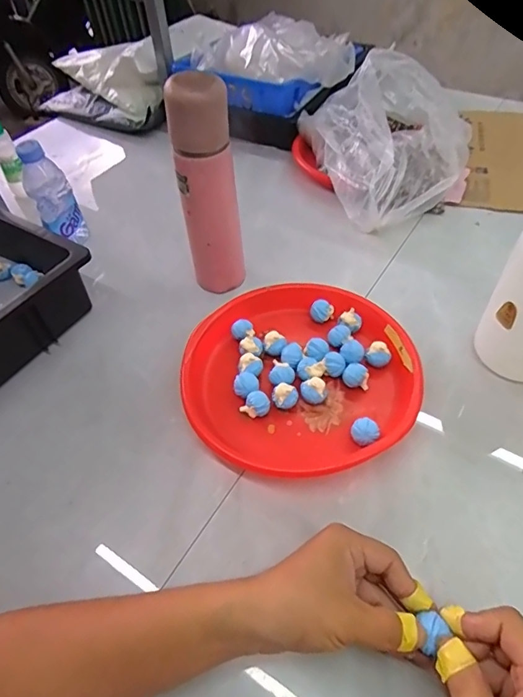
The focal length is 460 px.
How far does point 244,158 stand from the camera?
0.83 m

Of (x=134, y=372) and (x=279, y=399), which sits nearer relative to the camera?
(x=279, y=399)

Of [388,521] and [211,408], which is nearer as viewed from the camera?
[388,521]

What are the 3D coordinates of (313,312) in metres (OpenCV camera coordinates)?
(0.063, -0.044, 0.562)

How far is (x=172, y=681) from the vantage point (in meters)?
0.32

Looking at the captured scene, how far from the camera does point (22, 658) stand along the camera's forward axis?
312mm

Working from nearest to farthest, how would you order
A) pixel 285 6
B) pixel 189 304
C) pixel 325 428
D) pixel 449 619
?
pixel 449 619 → pixel 325 428 → pixel 189 304 → pixel 285 6

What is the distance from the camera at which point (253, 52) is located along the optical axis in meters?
0.82

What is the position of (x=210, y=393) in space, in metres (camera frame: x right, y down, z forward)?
(-0.055, 0.049, 0.503)

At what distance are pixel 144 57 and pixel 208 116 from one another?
56.1 cm

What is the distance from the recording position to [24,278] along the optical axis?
617mm

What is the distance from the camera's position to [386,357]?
0.52 metres

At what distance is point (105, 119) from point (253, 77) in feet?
1.06

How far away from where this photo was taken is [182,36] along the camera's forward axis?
95.1 centimetres

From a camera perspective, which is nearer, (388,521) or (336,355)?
(388,521)

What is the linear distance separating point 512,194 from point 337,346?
0.43m

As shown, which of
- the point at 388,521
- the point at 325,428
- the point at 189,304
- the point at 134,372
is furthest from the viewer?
the point at 189,304

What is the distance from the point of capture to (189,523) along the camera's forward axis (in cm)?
43.1

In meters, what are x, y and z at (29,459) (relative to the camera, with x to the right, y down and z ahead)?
(-0.243, 0.116, 0.482)

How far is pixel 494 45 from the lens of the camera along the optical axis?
1.74m

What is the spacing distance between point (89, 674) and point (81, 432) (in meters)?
0.25

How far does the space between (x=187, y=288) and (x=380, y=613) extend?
0.45 m

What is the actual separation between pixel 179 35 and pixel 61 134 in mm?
317
